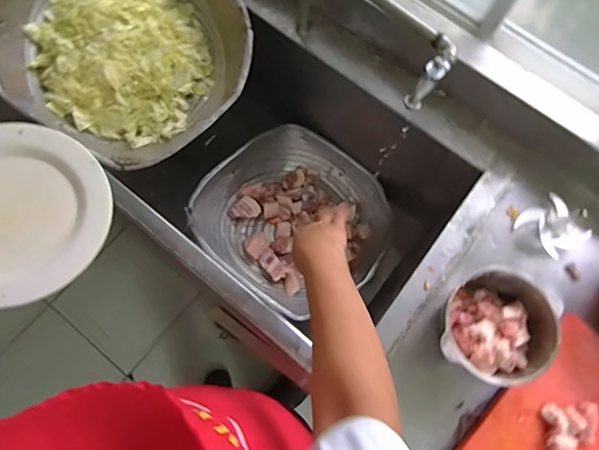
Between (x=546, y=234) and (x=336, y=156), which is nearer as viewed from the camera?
(x=546, y=234)

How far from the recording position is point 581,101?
792 mm

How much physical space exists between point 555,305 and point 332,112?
0.71 metres

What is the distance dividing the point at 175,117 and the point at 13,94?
11.99 inches

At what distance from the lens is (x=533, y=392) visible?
0.69m

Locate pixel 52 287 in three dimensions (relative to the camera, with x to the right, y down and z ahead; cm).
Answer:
(-30.8, 7.8, 54.1)

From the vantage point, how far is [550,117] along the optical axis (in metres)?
0.79

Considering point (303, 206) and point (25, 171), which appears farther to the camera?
point (303, 206)

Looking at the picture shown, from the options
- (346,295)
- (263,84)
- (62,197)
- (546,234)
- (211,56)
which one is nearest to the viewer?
(346,295)

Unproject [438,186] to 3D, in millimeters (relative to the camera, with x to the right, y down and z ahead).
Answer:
(374, -105, 1171)

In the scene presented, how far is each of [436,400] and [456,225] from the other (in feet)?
1.01

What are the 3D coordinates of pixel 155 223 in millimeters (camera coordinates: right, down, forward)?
(-261, -3, 786)

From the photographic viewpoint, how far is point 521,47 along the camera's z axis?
32.21 inches

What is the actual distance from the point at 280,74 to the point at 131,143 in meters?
0.42

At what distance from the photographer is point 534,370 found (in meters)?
0.66

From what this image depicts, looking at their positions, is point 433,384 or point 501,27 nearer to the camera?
point 433,384

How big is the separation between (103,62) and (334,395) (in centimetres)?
81.0

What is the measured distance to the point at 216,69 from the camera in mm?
1011

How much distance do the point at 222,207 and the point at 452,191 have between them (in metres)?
0.61

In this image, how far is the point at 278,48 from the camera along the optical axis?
1068mm

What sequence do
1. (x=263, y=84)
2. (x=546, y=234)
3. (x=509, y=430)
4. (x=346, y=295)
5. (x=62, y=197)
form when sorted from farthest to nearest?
(x=263, y=84) → (x=546, y=234) → (x=509, y=430) → (x=62, y=197) → (x=346, y=295)

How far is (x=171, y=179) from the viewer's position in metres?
1.20

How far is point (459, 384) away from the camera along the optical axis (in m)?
0.73
